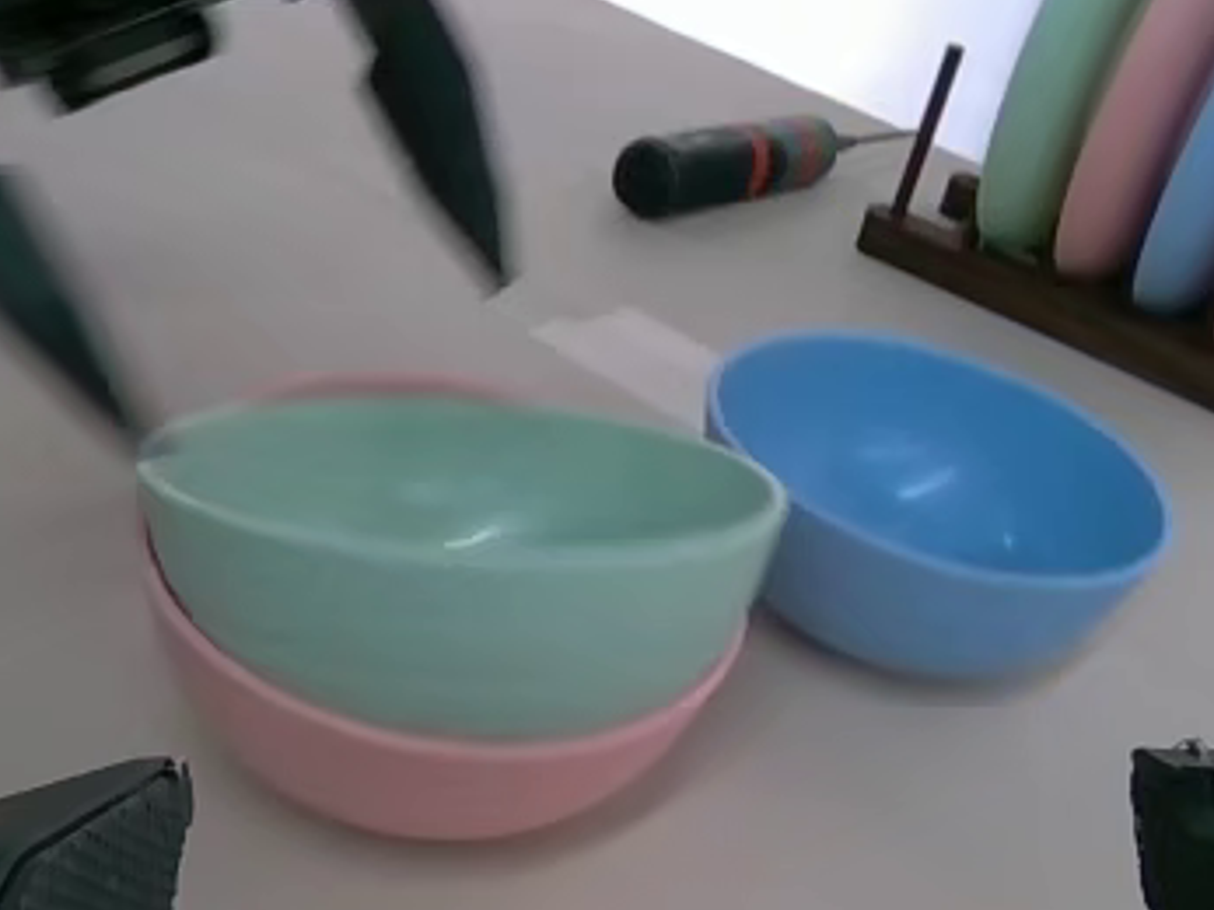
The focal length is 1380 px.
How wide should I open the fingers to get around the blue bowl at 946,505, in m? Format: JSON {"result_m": 0.113}
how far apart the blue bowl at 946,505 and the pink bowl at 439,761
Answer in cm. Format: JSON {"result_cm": 23.1}
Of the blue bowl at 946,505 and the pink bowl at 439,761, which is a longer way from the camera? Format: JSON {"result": "blue bowl"}
